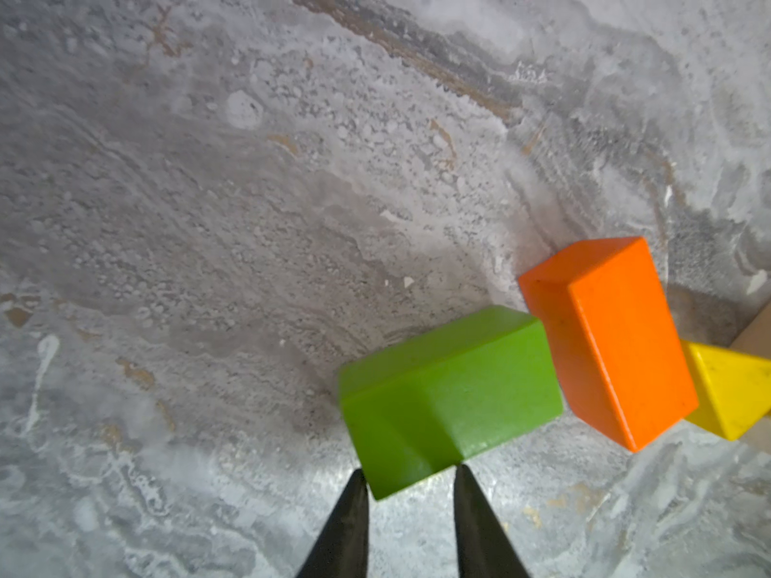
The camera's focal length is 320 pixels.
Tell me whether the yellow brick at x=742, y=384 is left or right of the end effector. Right.
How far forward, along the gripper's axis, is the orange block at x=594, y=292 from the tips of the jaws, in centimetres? Roughly 2.1 centimetres.
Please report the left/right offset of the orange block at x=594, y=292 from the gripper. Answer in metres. 0.053 metres to the right.
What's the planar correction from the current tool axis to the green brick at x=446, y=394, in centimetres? 1.0 centimetres to the right; 2.6 centimetres up.
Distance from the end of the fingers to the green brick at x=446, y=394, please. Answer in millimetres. Roughly 28 millimetres.
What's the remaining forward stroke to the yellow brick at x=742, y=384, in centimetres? Roughly 2.3 centimetres.
